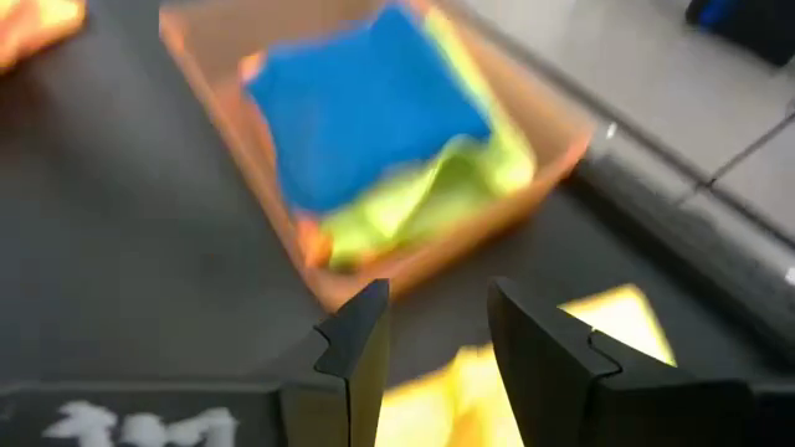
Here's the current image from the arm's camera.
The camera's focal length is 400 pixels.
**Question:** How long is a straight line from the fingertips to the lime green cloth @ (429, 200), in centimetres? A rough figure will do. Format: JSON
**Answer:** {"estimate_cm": 14}

